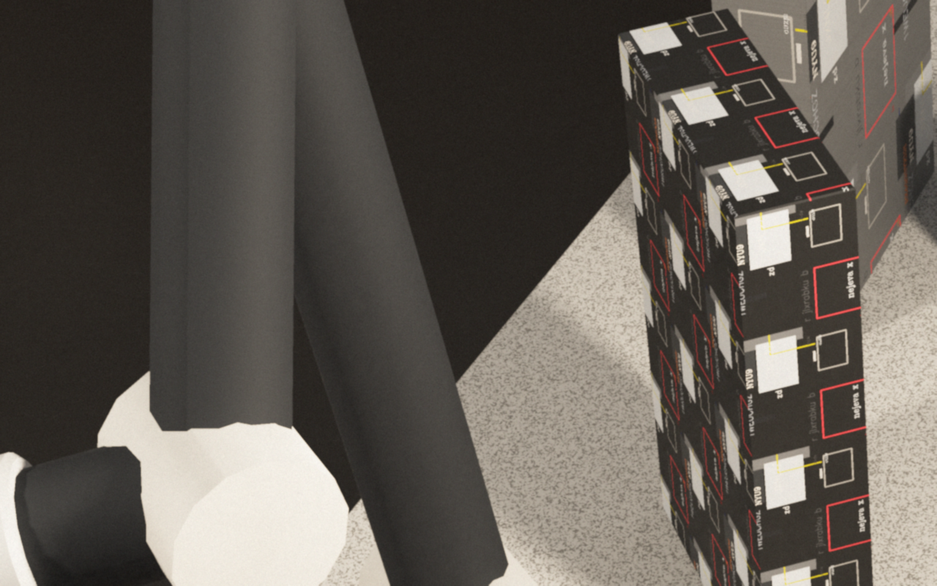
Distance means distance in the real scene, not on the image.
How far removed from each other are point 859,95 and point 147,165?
5.228ft

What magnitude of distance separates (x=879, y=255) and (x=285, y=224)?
2.470 ft

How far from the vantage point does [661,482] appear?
62.75 inches

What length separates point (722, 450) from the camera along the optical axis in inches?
56.24

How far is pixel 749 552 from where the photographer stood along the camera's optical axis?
142.6cm

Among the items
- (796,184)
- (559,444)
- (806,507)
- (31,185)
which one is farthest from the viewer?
(31,185)

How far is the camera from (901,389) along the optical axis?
5.468 ft

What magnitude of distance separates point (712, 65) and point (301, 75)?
1.095 ft

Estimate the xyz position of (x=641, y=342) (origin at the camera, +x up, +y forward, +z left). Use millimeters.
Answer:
(-29, 1730, -100)

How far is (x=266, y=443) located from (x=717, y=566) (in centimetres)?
49.5

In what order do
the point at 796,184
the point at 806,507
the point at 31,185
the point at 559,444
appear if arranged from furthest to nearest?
the point at 31,185, the point at 559,444, the point at 806,507, the point at 796,184

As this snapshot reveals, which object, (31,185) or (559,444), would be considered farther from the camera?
(31,185)

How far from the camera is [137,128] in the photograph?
3.235 m

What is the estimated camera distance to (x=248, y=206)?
42.00 inches

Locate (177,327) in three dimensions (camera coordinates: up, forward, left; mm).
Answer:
(-12, 1069, 104)

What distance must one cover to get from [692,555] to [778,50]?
0.899 ft

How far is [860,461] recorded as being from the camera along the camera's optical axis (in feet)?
4.563

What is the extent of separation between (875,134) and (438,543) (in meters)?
0.550

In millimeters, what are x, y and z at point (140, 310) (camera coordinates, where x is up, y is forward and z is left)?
(-18, 2951, 324)

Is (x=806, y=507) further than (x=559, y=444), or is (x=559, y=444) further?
(x=559, y=444)

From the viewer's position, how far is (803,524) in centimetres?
140.3

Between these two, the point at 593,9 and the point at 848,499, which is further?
the point at 593,9

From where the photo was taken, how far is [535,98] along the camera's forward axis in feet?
10.478
